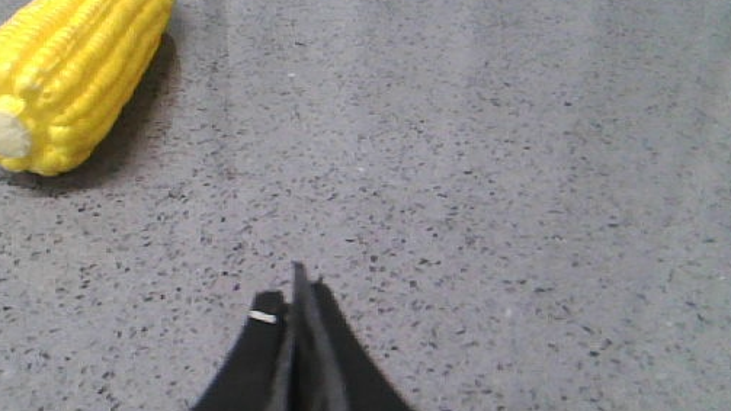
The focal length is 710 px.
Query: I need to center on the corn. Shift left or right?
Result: left
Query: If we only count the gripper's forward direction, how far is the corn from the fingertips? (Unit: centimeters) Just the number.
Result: 12.2
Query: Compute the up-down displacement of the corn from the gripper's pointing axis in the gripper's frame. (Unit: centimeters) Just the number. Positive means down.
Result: -0.8
